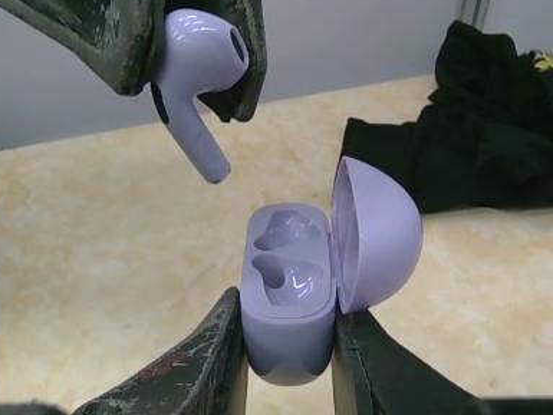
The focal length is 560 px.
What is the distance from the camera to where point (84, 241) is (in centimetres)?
53.4

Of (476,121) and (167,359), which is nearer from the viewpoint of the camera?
(167,359)

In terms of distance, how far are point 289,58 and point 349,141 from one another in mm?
206

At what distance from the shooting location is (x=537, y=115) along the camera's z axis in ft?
1.94

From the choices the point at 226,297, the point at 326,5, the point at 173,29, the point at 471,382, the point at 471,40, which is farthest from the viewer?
the point at 326,5

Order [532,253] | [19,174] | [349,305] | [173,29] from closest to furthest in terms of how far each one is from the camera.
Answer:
[173,29] < [349,305] < [532,253] < [19,174]

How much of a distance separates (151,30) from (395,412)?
2.72 inches

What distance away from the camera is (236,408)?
0.359 ft

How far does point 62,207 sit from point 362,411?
548 mm

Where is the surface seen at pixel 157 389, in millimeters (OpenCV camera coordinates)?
(-18, 27, 84)

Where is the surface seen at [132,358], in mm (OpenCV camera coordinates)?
(-108, 114, 429)

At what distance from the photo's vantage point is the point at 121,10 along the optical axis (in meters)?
0.10

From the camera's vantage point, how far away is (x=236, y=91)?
0.337 ft

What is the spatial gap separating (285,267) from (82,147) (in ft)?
1.93

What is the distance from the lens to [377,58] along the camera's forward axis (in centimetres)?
85.9

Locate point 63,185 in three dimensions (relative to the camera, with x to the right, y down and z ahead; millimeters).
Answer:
(-222, -22, 605)

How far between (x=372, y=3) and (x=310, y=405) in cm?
60.6

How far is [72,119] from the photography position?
74.6 centimetres

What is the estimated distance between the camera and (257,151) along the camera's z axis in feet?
2.16

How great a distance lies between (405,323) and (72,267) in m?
0.29

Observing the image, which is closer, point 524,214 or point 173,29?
point 173,29

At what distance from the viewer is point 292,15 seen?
2.530ft

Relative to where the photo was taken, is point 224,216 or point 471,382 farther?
point 224,216
